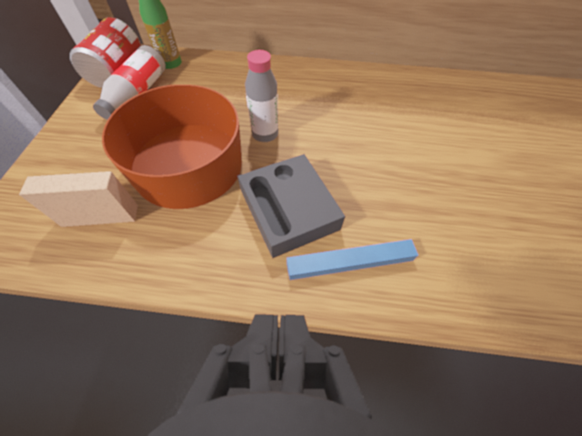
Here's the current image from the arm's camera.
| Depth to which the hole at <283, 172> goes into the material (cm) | 1.2 |
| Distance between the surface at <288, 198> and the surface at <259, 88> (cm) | 15.7 |
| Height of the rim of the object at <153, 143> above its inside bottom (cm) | 7.0 |
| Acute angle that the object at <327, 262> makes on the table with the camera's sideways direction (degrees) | 10 |
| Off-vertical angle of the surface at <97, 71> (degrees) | 0 |
